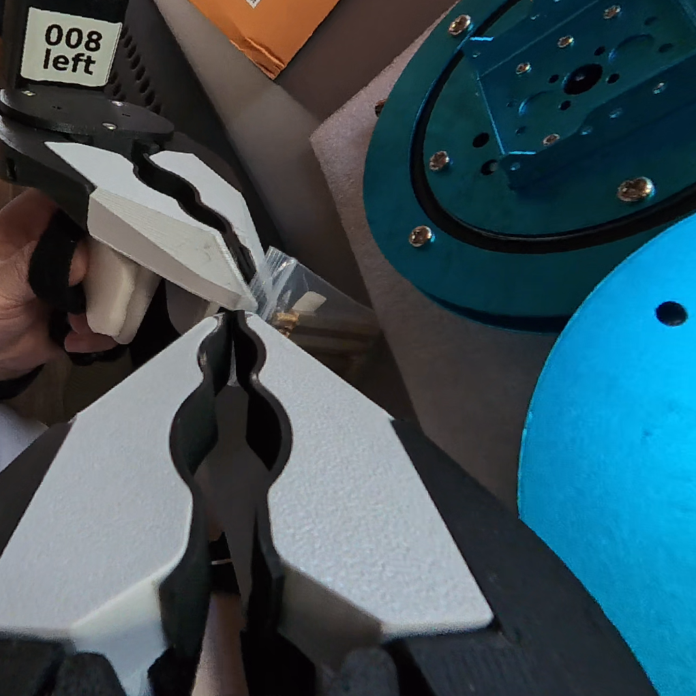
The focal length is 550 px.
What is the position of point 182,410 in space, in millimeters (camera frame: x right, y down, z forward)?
(-31, 11, 95)

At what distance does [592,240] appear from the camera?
133mm

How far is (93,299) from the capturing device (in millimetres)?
190

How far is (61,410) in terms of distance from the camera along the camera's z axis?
324 mm

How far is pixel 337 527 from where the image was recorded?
0.08 m

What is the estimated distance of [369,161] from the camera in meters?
0.18

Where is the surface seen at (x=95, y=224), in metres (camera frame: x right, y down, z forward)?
(-0.082, -0.039, 0.162)

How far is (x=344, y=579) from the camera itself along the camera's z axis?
7.0 centimetres

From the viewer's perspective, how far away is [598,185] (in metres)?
0.14

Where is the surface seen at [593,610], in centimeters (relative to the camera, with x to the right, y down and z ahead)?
(2.8, 3.2, 7.3)

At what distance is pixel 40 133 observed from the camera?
186 mm

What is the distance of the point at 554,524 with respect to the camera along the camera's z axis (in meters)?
0.09
